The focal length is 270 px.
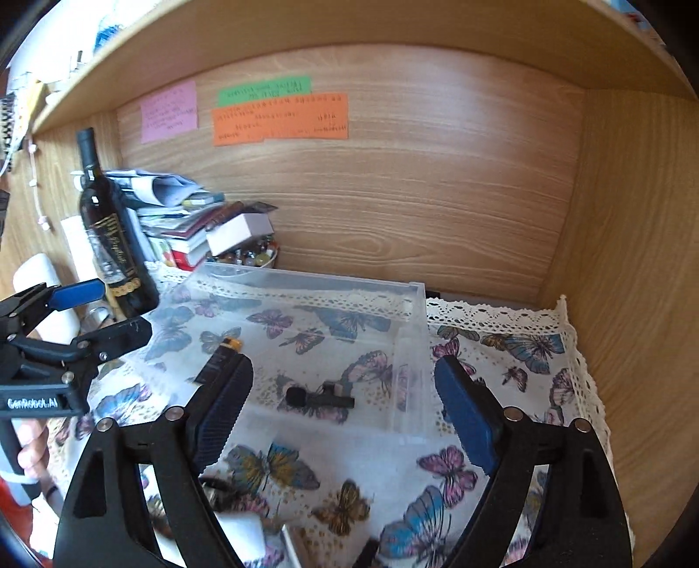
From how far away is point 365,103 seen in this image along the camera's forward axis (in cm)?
27.0

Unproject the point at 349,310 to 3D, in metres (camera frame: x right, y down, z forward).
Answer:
(0.007, 0.026, 0.334)

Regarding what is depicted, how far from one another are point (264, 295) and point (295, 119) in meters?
0.238

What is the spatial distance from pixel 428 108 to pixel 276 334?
0.325 meters

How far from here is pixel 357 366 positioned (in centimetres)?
26.8

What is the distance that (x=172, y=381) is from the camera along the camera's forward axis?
235 millimetres

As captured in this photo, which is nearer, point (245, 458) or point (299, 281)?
point (245, 458)

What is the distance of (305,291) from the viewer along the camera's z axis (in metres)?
0.339

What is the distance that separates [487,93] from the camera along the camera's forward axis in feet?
0.729

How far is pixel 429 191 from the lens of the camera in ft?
1.046

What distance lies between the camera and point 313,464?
7.16 inches

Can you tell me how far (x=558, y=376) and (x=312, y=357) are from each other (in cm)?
29.0

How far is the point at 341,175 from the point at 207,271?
0.691 ft

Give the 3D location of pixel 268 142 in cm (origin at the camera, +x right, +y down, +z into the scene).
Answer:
(-10.4, -20.4, 32.3)

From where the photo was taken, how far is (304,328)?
0.312 metres

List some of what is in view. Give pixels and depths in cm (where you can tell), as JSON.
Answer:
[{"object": "small black clip microphone", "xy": [319, 398], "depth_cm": 22.4}, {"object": "clear plastic bin", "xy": [411, 306]}, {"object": "dark wine bottle", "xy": [114, 236], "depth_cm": 25.0}, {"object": "gold cap", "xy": [233, 344], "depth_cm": 27.4}]

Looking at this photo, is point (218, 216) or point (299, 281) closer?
point (299, 281)

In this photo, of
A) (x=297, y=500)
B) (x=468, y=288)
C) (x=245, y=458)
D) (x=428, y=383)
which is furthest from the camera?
(x=468, y=288)
